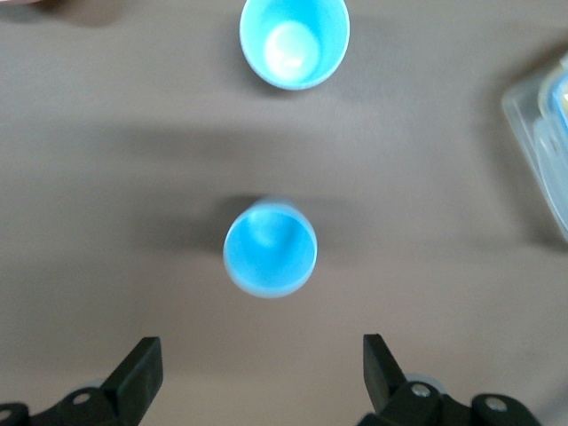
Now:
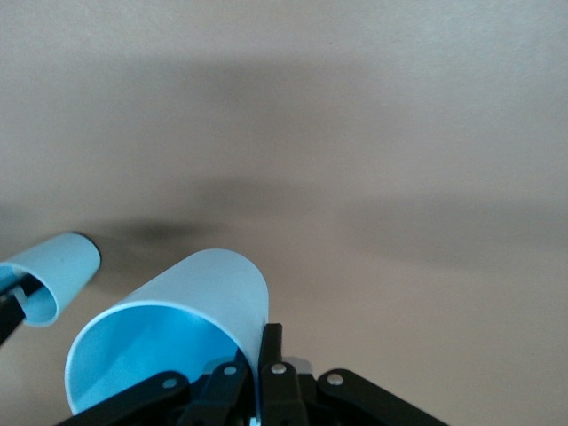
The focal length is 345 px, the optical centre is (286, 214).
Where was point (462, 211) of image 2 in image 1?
[185, 286]
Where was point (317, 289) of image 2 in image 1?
[81, 364]
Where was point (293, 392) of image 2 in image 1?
on the gripper
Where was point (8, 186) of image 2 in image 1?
out of view
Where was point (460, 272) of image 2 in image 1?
[198, 338]
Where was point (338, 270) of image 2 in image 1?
[97, 344]
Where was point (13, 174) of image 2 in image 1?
out of view
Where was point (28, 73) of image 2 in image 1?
out of view
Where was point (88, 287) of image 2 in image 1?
out of view
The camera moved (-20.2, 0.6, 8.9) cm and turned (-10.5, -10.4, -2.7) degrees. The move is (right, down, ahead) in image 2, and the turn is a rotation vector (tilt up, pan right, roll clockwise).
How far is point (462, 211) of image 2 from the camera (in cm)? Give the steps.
In image 1: (185, 286)
Lens distortion: small
With the camera's turn undone = (185, 286) rotated by (10.5, 10.4, 2.7) degrees = (250, 217)
Parallax in x = 250 - 462 = -212 px
Pixels from centre = 250 - 286 = -36 px
Depth = (focal length · move right - pixels from centre · move ahead) / parallax = (345 · (-20.2) - (-36) · 8.9) / (-212) = (-6969 - (-320.4)) / (-212) = -6648.6 / (-212) = 31.4 cm
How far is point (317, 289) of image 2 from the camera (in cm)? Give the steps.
In image 1: (81, 364)
Lens distortion: small
With the camera's turn undone = (81, 364) rotated by (10.5, 10.4, 2.7) degrees = (162, 278)
Parallax in x = 162 - 317 = -155 px
Pixels from centre = 162 - 286 = -124 px
Depth = (focal length · move right - pixels from centre · move ahead) / parallax = (345 · (-20.2) - (-124) · 8.9) / (-155) = (-6969 - (-1103.6)) / (-155) = -5865.4 / (-155) = 37.8 cm
